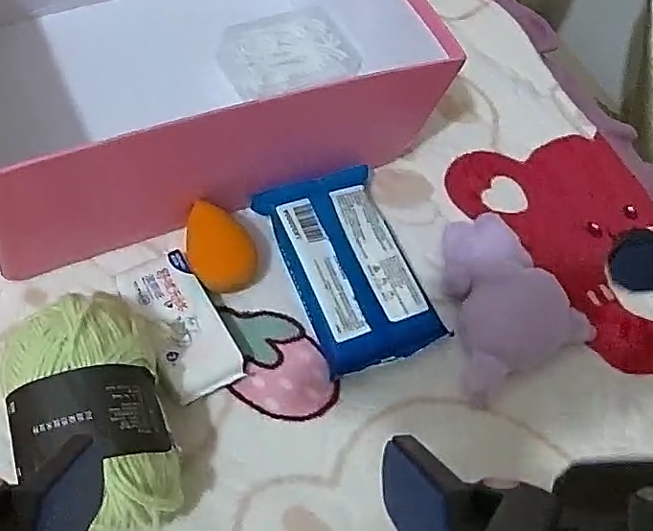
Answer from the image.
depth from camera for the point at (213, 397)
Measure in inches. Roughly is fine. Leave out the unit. 15
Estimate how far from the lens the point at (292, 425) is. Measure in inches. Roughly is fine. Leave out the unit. 15
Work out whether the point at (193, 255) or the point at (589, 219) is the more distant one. point at (589, 219)
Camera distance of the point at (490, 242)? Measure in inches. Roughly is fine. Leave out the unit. 18
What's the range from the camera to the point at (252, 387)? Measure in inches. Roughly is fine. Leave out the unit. 16
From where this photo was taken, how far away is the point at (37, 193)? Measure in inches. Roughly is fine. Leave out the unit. 12
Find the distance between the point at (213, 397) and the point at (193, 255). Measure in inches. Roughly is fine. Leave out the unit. 3
